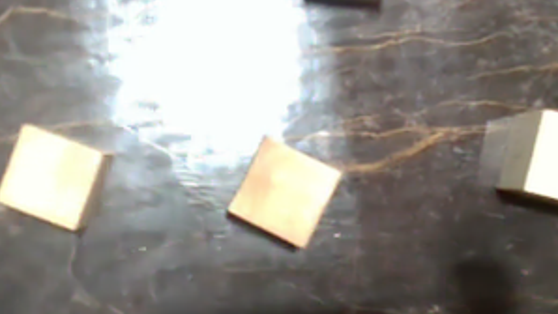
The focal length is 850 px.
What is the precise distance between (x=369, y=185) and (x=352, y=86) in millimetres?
39

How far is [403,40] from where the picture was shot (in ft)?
1.10

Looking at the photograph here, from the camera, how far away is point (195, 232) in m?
0.33

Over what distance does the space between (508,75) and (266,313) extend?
13.2 centimetres

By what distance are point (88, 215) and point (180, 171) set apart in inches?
1.56

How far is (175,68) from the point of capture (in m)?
0.33

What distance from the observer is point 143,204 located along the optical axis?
12.80 inches

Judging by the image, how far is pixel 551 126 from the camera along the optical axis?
12.21 inches

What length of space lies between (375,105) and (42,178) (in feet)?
0.43

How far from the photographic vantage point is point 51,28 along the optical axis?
324mm

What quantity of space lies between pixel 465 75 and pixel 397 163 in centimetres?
4.3

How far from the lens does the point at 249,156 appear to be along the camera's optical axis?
1.082 ft

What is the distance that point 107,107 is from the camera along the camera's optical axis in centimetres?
32.5

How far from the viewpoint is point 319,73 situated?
1.093 feet

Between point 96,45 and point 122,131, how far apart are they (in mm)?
35

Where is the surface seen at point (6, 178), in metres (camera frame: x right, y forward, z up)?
(-0.096, 0.291, -0.007)

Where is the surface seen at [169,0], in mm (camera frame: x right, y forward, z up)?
(-43, 328, 61)

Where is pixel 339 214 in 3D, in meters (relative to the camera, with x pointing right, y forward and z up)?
(0.024, 0.333, -0.022)
